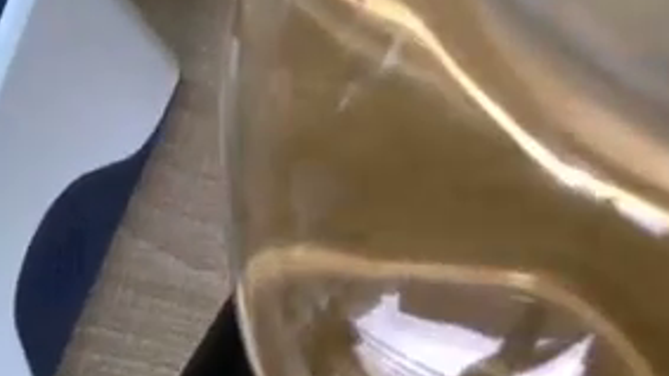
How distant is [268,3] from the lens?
18.7 centimetres

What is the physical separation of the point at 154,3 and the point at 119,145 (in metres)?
0.044

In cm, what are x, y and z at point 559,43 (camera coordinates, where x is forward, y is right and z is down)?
(18.6, 5.6, -3.6)

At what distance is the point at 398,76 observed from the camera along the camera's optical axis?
0.177 meters

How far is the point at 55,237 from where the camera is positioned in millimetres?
166

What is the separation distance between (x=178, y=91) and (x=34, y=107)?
0.044 metres

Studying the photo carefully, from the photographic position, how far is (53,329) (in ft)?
0.564

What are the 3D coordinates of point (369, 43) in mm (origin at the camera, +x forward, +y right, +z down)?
(181, 9, -33)

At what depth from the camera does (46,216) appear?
0.531 feet

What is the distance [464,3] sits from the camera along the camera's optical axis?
7.46 inches

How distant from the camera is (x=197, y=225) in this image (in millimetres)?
183

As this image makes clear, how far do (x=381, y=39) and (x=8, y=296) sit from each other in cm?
9.4

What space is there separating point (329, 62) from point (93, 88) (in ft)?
0.162

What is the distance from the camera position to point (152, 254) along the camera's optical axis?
0.182 meters

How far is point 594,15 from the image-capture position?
18.9 cm

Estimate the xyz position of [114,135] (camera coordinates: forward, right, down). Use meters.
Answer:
(0.177, -0.046, -0.011)
